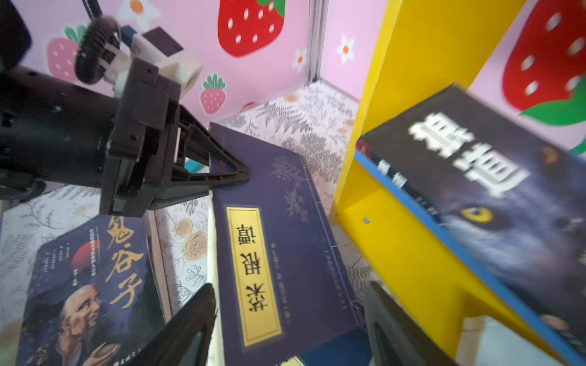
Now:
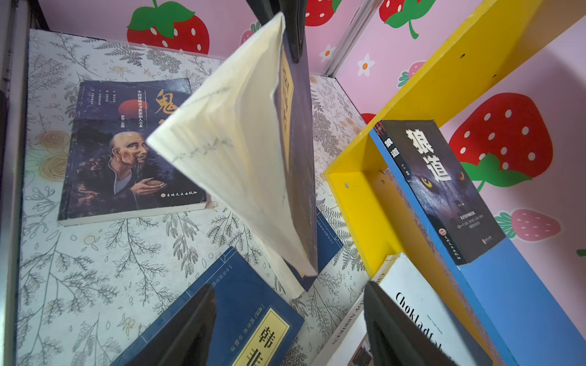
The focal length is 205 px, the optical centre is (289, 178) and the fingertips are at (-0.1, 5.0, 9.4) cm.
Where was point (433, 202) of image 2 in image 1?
[504, 257]
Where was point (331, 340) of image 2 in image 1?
out of view
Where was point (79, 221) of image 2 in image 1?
out of view
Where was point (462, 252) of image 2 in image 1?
out of view
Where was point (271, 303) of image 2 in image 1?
out of view
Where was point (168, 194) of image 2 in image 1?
[123, 359]
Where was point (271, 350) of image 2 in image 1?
out of view
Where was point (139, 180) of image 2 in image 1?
[89, 354]
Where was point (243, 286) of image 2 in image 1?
out of view
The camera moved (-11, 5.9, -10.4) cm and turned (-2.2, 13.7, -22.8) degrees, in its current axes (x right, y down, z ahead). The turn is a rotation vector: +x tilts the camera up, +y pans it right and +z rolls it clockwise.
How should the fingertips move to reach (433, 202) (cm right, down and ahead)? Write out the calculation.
Same point in image 1: (504, 257)
Lens distortion: small
With the camera's turn undone = (504, 257) rotated by (2.2, -13.7, 22.8) degrees = (384, 291)
Disparity in y = 291 - 202 = 89 px
Pixels from centre = 291 - 178 = 113 px
Depth = (focal length * move down - pixels from centre * move ahead) / disparity = (205 * 5.9 - 113 * (-10.4)) / 89 = (1209.5 - (-1175.2)) / 89 = 2384.7 / 89 = 26.8 cm
Right of the camera: about 18.7 cm
Down from the camera: about 2.9 cm
Offset = (right, down, depth) - fingertips = (18.7, 2.9, 26.8) - (-0.1, 5.0, 9.4) = (18.8, -2.1, 17.4) cm
If I closed now, would that point be between the fingertips? no
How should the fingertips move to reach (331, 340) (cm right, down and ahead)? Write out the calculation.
Same point in image 1: out of view, so can't triangulate
Depth: about 26.9 cm
Right of the camera: about 5.5 cm
Down from the camera: about 19.9 cm
Offset = (right, down, depth) - fingertips = (5.5, 19.9, 26.9) - (-0.1, 5.0, 9.4) = (5.6, 14.9, 17.5) cm
If I closed now, would that point be between the fingertips? no
